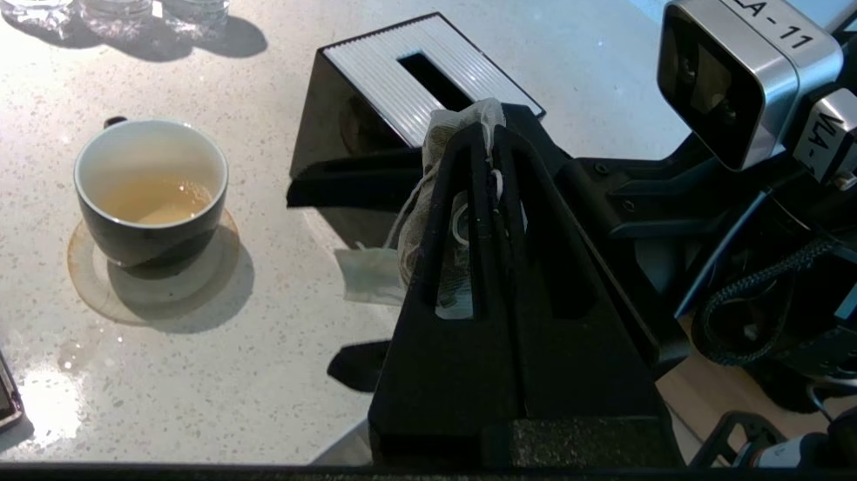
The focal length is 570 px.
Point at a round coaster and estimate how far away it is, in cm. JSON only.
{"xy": [135, 297], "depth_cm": 41.2}
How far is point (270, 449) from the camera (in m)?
0.384
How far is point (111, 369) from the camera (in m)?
0.380
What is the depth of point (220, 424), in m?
0.383
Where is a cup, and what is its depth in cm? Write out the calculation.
Pixel: (150, 164)
Edge pixels: (145, 267), (154, 120)
Size in the image = sqrt((154 - 145)^2 + (267 - 120)^2) = 147 px
Physical size: about 10.3 cm
Distance = focal length * physical size / size in the image = 570 * 10.3 / 147 = 39.9 cm
